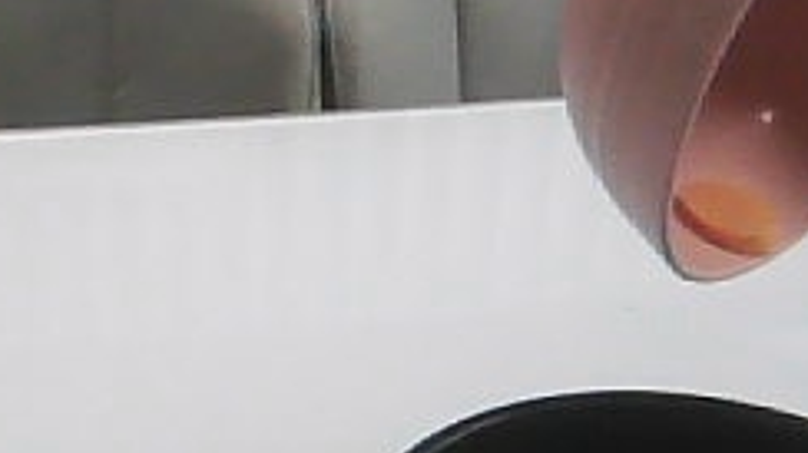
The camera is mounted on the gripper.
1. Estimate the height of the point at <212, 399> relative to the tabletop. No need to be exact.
It's 0 in up.
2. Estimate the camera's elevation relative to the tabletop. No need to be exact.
The camera is at 13 in.
